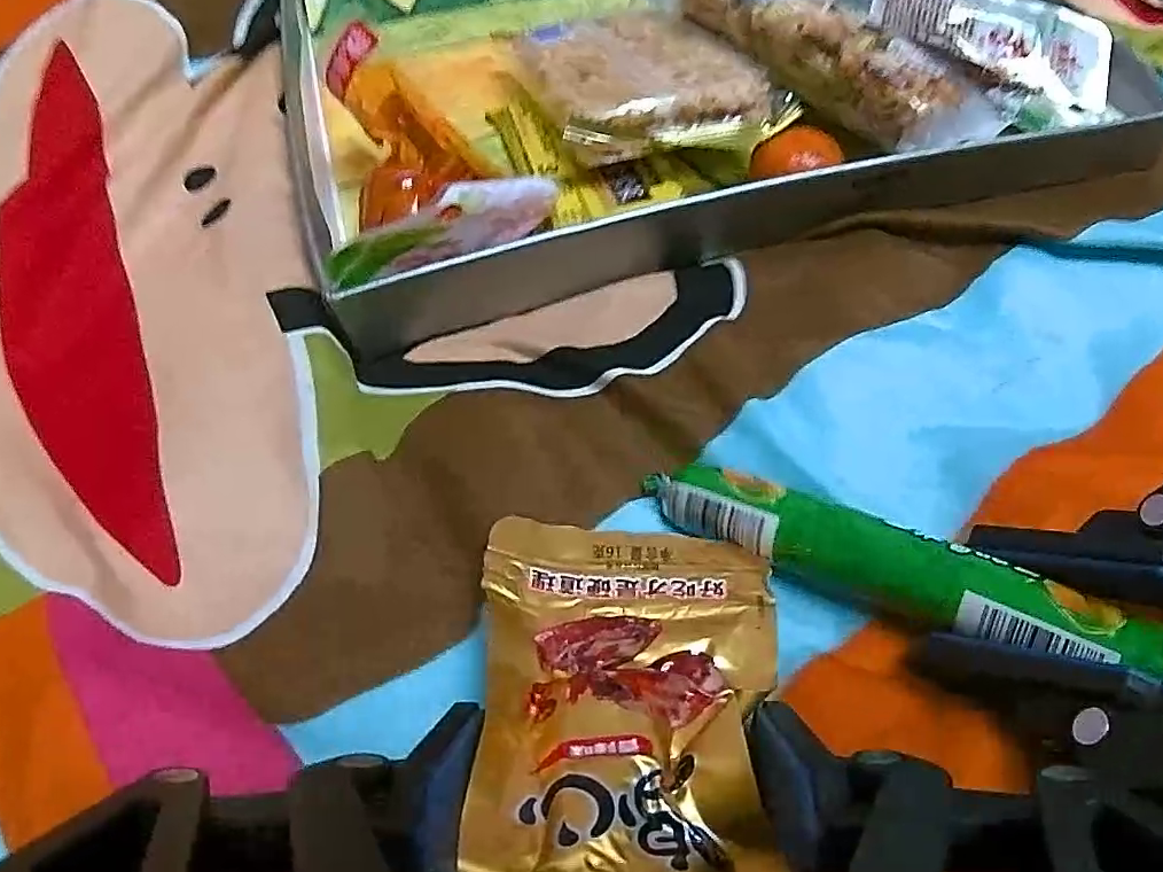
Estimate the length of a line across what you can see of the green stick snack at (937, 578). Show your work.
Real span ≈ 1.7 cm
Edges: (923, 622), (949, 543)
Span in pixels = √((949 − 923)² + (622 − 543)²) = 83 px
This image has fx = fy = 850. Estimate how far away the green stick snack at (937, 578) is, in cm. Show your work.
Distance = focal length × real span ÷ span in pixels = 850 × 1.7 ÷ 83 = 17.4 cm
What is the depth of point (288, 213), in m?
0.263
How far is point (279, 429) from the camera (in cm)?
22.1
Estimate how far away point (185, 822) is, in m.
0.076
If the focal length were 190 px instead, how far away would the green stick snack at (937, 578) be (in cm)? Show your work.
Distance = focal length × real span ÷ span in pixels = 190 × 1.7 ÷ 83 = 3.9 cm
